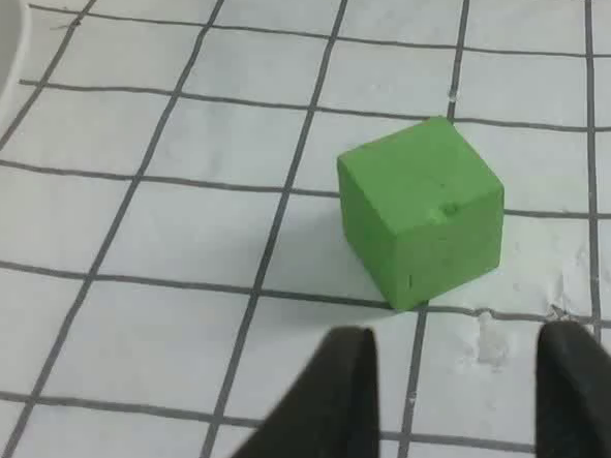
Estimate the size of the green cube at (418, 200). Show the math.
Real size ~ 4.7 cm
Edges: (387, 135), (459, 285)
Size in the image = sqrt((459 - 387)**2 + (285 - 135)**2) = 166 px
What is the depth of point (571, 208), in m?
0.29
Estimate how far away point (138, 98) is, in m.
0.33
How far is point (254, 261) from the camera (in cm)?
27.5
